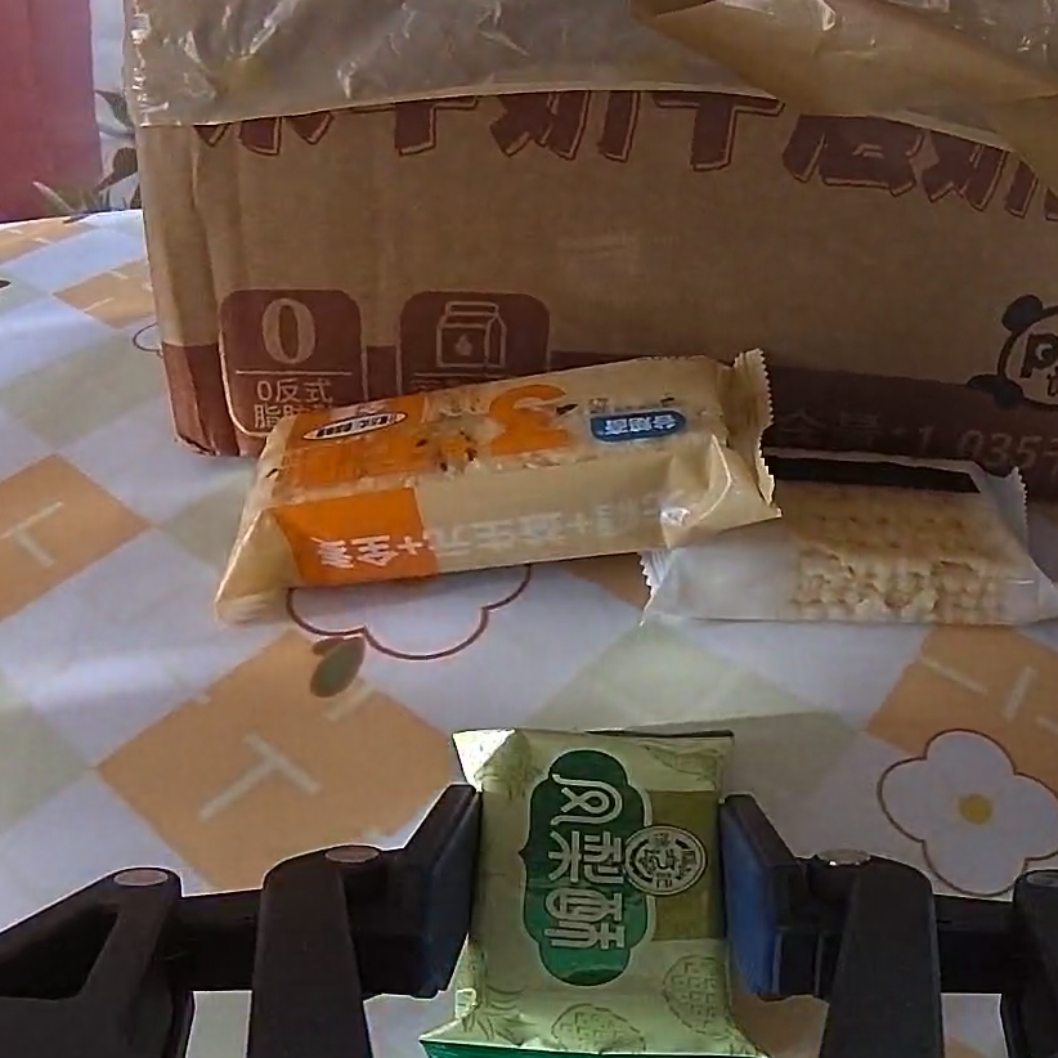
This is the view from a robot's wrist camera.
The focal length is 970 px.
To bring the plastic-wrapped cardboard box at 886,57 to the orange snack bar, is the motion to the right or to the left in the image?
left
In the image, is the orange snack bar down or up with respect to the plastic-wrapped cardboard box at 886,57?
down
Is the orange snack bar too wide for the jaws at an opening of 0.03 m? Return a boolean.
true
